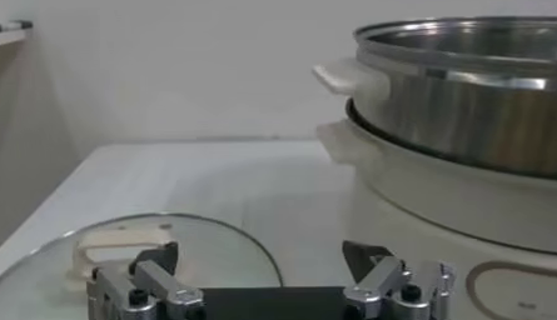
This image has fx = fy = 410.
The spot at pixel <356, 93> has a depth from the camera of 0.316 m.
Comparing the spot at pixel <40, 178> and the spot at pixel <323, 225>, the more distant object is the spot at pixel <40, 178>.
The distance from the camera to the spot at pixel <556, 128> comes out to 0.251 m.
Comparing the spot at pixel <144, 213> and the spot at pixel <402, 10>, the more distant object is the spot at pixel <402, 10>.
